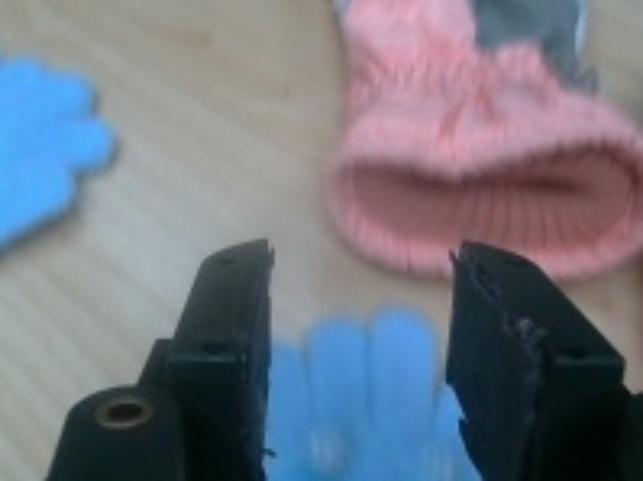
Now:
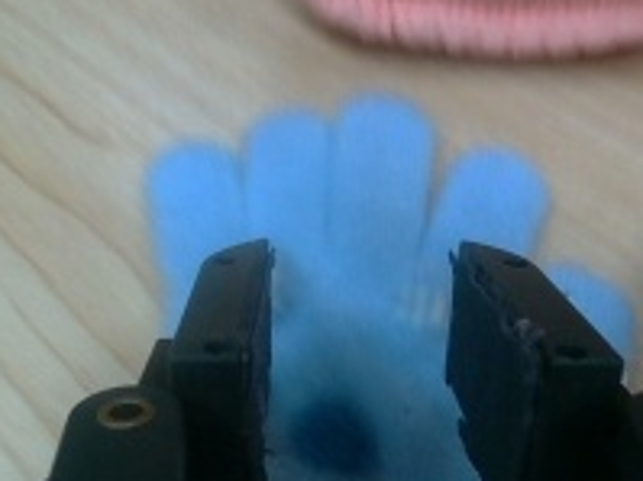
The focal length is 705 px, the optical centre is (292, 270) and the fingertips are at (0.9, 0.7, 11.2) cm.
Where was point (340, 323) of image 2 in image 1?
[381, 479]
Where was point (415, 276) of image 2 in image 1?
[431, 449]
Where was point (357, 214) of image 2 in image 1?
[389, 401]
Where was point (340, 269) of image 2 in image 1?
[379, 441]
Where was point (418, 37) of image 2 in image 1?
[425, 268]
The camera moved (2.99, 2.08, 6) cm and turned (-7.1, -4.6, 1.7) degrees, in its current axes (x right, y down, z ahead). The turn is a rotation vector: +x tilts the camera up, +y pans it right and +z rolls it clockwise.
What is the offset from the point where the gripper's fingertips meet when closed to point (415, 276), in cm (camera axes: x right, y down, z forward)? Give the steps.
Same point in image 1: (431, 449)
Lens distortion: small
Without the rotation = (431, 449) rotated by (7.1, 4.6, -1.7) degrees = (491, 356)
Shift in y = 356 - 276 = 80 px
Pixels from centre = 356 - 270 = 86 px
Depth = (focal length * move down - pixels from centre * move ahead) / shift = (705 * 2.08 - 86 * 6) / 80 = (1466.4 - 516) / 80 = 950.4 / 80 = 11.9 cm
Right of the camera = (x - centre x) * depth / focal length = (415 - 292) * 11.9 / 705 = 2.1 cm
Down from the camera = (y - centre y) * depth / focal length = (276 - 270) * 11.9 / 705 = 0.1 cm
Offset = (right, down, depth) - fingertips = (2.1, 0.1, 11.9) - (0.9, 0.7, 11.2) = (1.2, -0.6, 0.7) cm
Between the fingers? maybe
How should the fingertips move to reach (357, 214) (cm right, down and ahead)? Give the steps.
Same point in image 1: (389, 401)
Lens distortion: small
Without the rotation = (389, 401) rotated by (7.1, 4.6, -1.7) degrees = (448, 310)
Shift in y = 310 - 214 = 96 px
Pixels from centre = 310 - 270 = 40 px
Depth = (focal length * move down - pixels from centre * move ahead) / shift = (705 * 2.08 - 40 * 6) / 96 = (1466.4 - 240) / 96 = 1226.4 / 96 = 12.8 cm
Right of the camera = (x - centre x) * depth / focal length = (357 - 292) * 12.8 / 705 = 1.2 cm
Down from the camera = (y - centre y) * depth / focal length = (214 - 270) * 12.8 / 705 = -1.0 cm
Offset = (right, down, depth) - fingertips = (1.2, -1.0, 12.8) - (0.9, 0.7, 11.2) = (0.3, -1.7, 1.6) cm
Between the fingers? no
